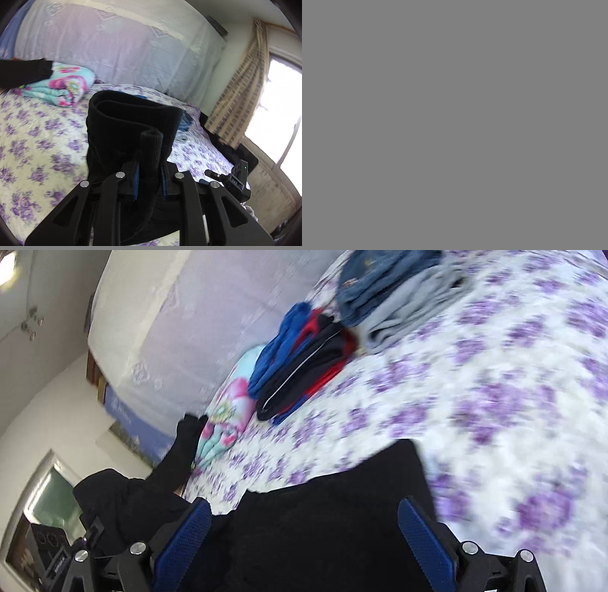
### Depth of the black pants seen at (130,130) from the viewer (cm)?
10.5 cm

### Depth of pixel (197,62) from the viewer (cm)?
93.4 cm

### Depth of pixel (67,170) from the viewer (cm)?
21.0 cm

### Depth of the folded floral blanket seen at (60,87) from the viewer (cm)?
37.6 cm

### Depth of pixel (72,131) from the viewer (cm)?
32.5 cm

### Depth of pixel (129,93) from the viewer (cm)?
80.2 cm

